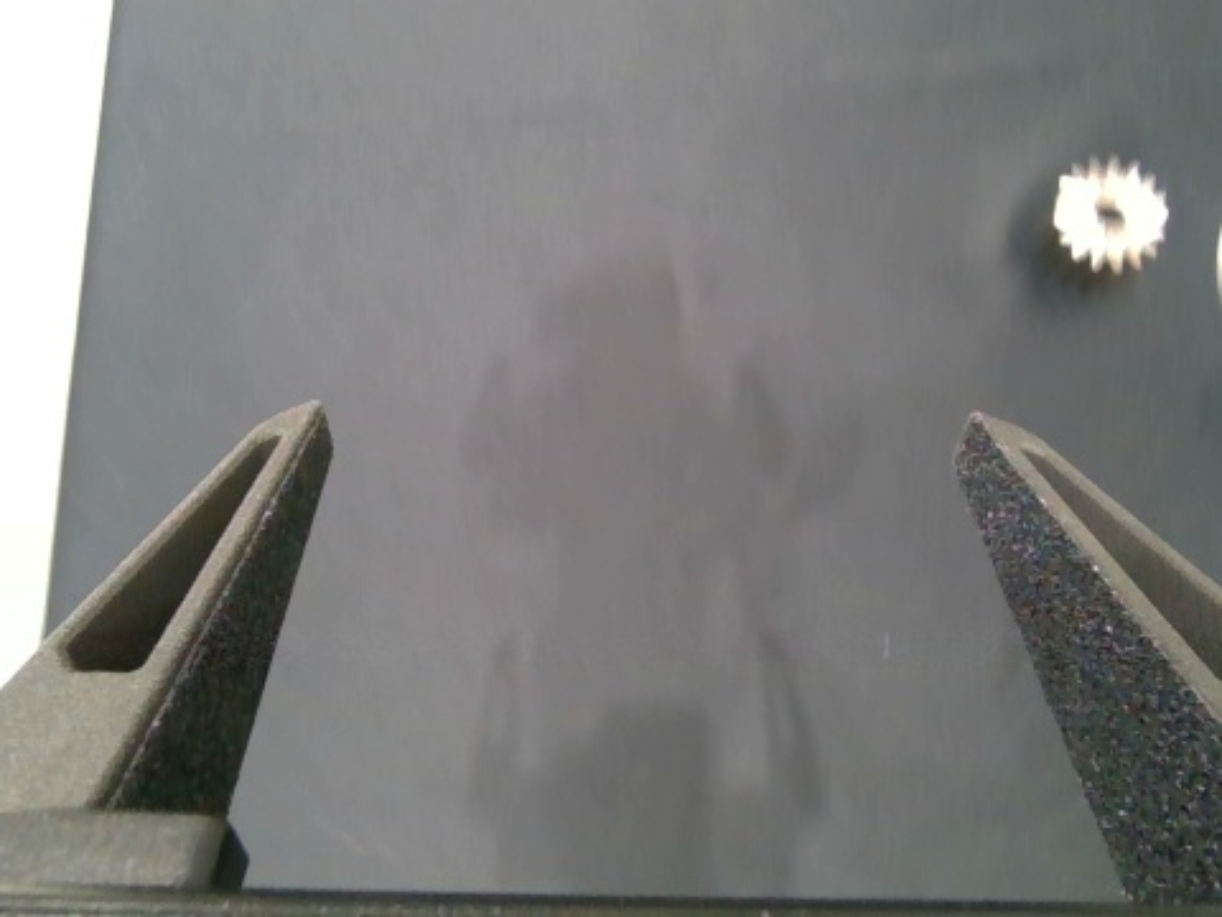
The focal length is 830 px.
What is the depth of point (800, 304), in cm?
35.6
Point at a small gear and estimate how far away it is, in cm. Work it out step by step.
Position in the image: (1111, 217)
Edge pixels: (1055, 205), (1162, 226)
Apparent size = √((1162 − 1055)² + (226 − 205)²) = 109 px
True size ≈ 4.3 cm
Depth = focal length × true size / apparent size = 830 × 4.3 / 109 = 32.7 cm
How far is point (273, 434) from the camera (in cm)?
11.1
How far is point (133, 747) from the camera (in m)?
0.068
